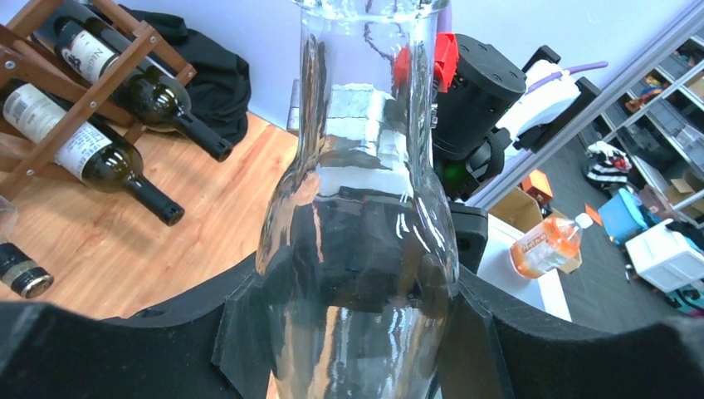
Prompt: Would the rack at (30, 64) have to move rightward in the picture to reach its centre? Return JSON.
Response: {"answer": "yes"}

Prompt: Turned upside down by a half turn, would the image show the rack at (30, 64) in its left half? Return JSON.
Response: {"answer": "no"}

